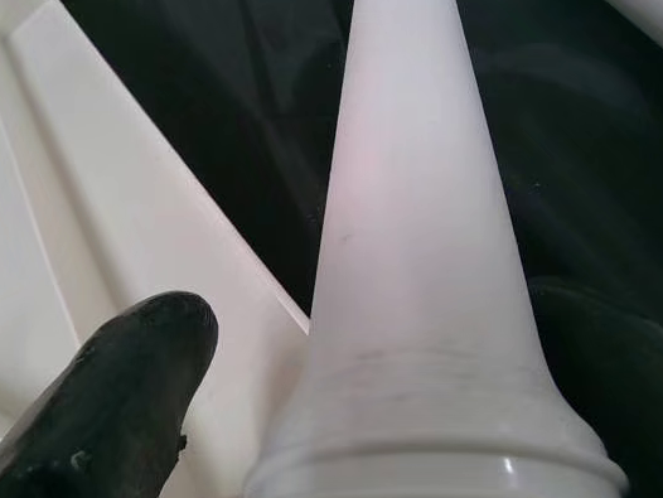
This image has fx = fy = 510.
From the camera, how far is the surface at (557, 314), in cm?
Roughly 8.2 centimetres from the viewpoint.

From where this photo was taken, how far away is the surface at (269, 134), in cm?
The depth is 20.2 centimetres.

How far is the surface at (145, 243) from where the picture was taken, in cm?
The camera is 16.6 centimetres from the surface at (145, 243).

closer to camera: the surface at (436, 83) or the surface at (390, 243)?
That would be the surface at (390, 243).

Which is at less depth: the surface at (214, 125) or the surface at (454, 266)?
I'd say the surface at (454, 266).

